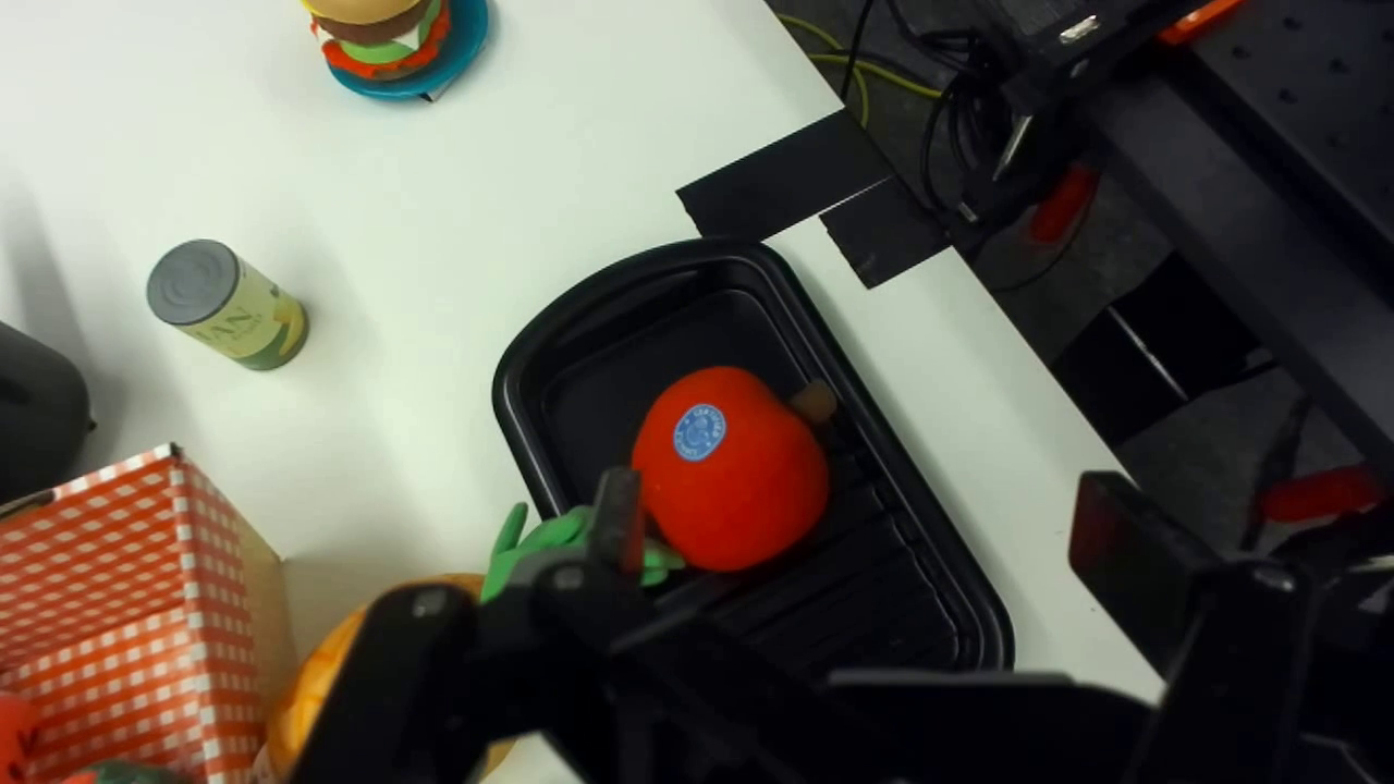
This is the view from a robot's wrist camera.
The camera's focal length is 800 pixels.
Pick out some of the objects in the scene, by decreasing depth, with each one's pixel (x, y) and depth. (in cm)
- blue plate: [466, 37]; 45.8 cm
- red checkered box: [143, 619]; 36.8 cm
- tin can: [202, 289]; 35.9 cm
- black tray: [884, 577]; 35.2 cm
- orange round object: [732, 478]; 30.1 cm

